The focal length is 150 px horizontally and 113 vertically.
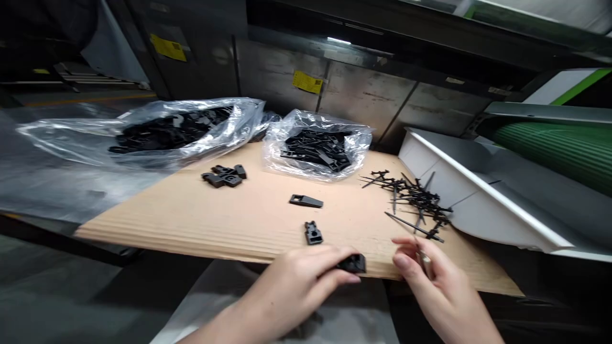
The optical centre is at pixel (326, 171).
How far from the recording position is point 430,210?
302mm

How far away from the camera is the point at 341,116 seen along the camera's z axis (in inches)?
24.67

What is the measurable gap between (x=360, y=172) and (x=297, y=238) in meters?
0.24

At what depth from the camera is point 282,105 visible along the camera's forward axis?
0.55 metres

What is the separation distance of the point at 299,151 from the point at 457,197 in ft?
1.06

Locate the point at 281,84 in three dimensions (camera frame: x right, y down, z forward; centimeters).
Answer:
(-14.1, -36.0, 47.2)

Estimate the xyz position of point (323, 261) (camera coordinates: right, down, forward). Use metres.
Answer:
(-0.004, 0.108, 0.137)

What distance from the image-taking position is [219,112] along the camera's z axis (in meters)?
0.35

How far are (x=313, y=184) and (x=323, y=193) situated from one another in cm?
3.5

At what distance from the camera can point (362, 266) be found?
0.16m

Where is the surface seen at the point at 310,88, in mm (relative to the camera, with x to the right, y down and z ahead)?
(-51, -332, 457)

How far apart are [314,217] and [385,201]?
15.1 centimetres

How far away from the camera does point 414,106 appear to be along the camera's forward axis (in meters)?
0.49

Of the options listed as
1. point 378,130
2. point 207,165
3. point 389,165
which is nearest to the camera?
point 207,165

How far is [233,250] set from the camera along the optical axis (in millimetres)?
178

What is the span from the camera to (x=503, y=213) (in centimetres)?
20.8

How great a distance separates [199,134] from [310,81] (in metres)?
0.35

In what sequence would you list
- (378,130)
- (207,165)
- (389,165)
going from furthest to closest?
(378,130) → (389,165) → (207,165)

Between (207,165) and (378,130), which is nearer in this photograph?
(207,165)

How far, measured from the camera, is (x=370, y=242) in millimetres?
221

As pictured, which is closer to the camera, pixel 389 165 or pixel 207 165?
pixel 207 165

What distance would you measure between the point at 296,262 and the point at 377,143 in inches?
22.94
